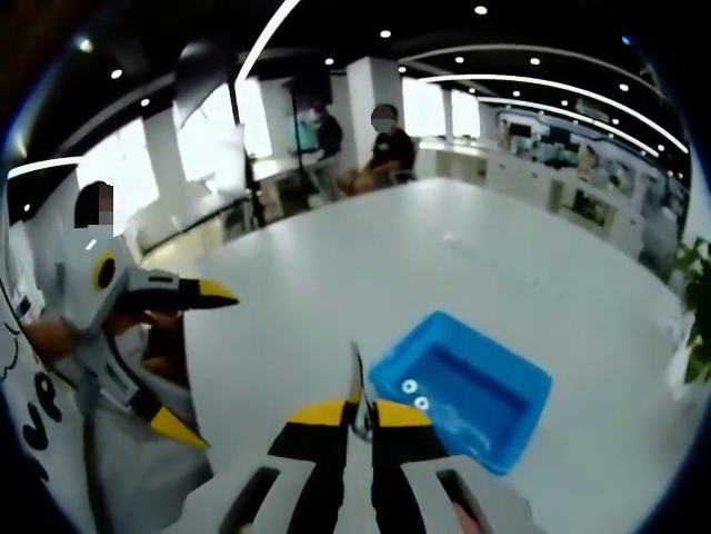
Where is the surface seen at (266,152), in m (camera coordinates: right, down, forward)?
(-1.446, -2.044, 3.070)

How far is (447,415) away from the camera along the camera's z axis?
0.22 m

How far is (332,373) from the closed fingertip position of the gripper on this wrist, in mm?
172

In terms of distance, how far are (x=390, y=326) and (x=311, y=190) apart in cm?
193.2

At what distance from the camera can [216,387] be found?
0.27m

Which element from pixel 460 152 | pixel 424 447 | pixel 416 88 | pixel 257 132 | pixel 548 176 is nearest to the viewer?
pixel 424 447

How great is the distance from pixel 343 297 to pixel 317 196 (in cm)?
187.2

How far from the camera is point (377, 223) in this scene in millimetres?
639

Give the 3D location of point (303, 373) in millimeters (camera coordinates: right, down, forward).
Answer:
(-72, 117, 287)

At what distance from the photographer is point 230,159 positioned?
2.226 feet

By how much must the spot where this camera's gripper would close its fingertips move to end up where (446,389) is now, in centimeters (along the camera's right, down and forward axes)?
(9.9, 6.4, 12.0)

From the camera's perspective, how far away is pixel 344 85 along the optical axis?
2742 millimetres

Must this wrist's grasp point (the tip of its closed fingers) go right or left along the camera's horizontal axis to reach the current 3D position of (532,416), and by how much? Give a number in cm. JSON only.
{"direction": "right", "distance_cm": 16.6}

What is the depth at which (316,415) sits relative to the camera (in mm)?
82

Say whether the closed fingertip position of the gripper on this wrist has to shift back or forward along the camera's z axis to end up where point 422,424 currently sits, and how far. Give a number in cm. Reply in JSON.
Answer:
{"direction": "back", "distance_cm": 4.9}

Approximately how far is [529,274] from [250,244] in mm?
714

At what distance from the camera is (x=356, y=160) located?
3.44m

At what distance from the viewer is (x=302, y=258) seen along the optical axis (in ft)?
1.70

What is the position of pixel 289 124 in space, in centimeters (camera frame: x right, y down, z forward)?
(-56.7, -130.8, 154.7)

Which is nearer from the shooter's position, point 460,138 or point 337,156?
point 337,156

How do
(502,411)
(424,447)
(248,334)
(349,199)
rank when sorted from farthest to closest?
(349,199), (248,334), (502,411), (424,447)

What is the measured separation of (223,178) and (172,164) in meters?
3.16

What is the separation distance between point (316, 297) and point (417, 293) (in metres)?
0.17

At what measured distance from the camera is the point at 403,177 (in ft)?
6.28

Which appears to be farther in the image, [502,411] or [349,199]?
[349,199]

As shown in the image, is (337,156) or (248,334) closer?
(248,334)

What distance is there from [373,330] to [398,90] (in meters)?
3.85
